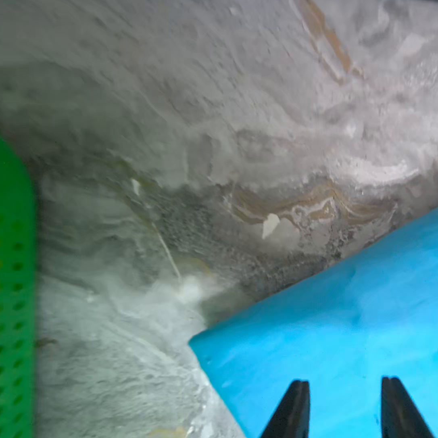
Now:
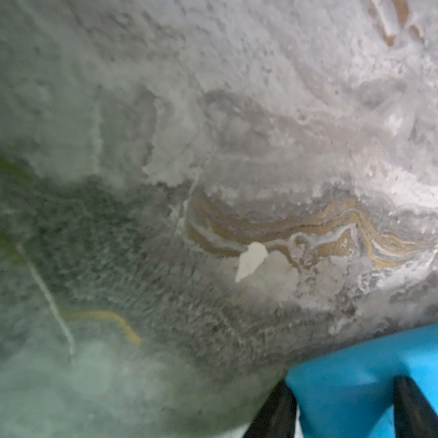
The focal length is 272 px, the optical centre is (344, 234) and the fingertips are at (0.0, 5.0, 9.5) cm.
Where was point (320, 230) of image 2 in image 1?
[310, 203]
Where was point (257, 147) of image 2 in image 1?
[267, 157]
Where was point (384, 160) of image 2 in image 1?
[347, 154]
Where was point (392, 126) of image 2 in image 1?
[349, 132]
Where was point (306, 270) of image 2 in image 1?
[304, 229]
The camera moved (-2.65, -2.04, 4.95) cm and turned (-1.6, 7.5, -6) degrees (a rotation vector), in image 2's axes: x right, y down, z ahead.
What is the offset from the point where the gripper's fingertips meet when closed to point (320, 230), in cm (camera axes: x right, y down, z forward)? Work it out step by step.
Match in image 1: (310, 203)
Lens distortion: small
Corrected for the turn = (310, 203) rotated by (1.6, -7.5, 6) degrees = (277, 189)
Parallax in x = 277 - 320 = -43 px
Pixels from centre = 277 - 344 = -67 px
Depth = (focal length * move right - pixels from centre * move ahead) / parallax = (272 * (-2.65) - (-67) * 4.95) / (-43) = (-720.8 - (-331.65)) / (-43) = -389.15 / (-43) = 9.0 cm
Right of the camera = (x - centre x) * depth / focal length = (320 - 344) * 9.0 / 272 = -0.8 cm
Down from the camera = (y - centre y) * depth / focal length = (230 - 234) * 9.0 / 272 = -0.1 cm
From the fingertips = (right, down, depth) - fingertips = (-0.8, -0.1, 9.0) - (0.0, 5.0, 9.5) = (-0.8, -5.1, -0.5) cm
Between the fingers? no
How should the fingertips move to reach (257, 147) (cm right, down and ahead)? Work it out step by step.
Match in image 1: (267, 157)
Lens distortion: small, but non-square pixels can throw off triangulation
Depth ~ 7.8 cm
Right of the camera ~ -2.5 cm
Down from the camera ~ -2.3 cm
From the fingertips = (right, down, depth) - fingertips = (-2.5, -2.3, 7.8) - (0.0, 5.0, 9.5) = (-2.5, -7.3, -1.7) cm
Between the fingers? no
